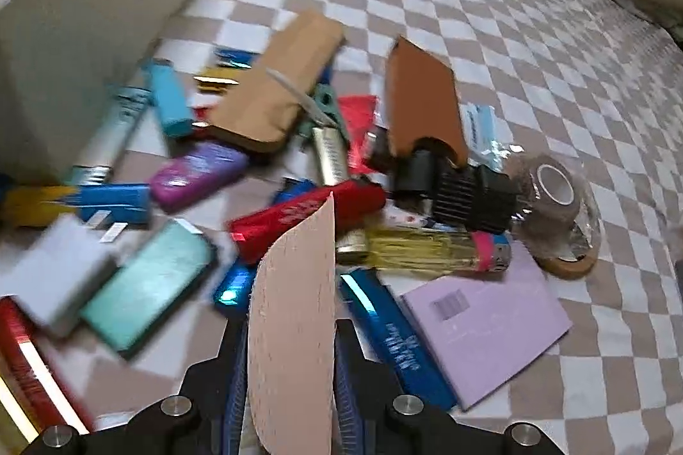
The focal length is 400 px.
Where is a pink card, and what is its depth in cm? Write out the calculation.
Pixel: (292, 352)
Edges: (248, 332), (334, 335)
Size in pixels = √((334 - 248)² + (335 - 332)²) = 86 px
Real size ≈ 2.5 cm
Distance from the camera = focal length × real size / size in pixels = 400 × 2.5 / 86 = 11.6 cm
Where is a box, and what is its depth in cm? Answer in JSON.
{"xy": [31, 58], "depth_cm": 13.2}
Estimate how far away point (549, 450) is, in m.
0.06
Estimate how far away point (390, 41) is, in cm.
30.9
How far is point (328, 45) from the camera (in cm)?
26.5
